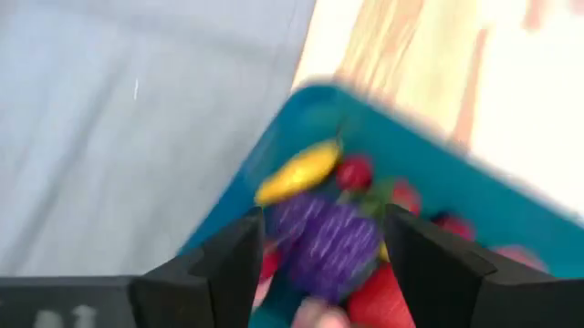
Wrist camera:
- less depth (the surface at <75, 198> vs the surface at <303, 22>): The surface at <75, 198>.
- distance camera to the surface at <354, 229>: 14 cm.
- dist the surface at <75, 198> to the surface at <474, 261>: 22 cm.
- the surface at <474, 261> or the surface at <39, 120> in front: The surface at <474, 261>.
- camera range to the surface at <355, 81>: 21 cm.
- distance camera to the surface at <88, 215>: 18 cm.
